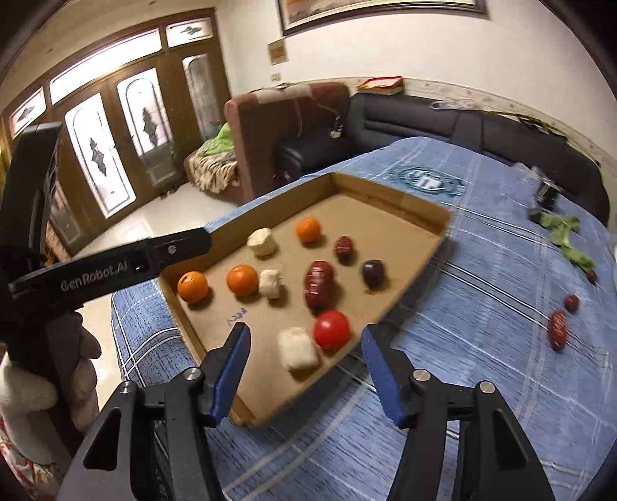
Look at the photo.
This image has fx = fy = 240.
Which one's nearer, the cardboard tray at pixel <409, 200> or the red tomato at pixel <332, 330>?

red tomato

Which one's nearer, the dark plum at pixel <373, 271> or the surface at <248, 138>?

dark plum at pixel <373, 271>

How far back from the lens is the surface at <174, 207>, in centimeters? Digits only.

227.5

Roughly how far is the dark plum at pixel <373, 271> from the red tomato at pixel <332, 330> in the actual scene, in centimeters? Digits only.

7.7

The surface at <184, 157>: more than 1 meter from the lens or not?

yes

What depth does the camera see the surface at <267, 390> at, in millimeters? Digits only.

162

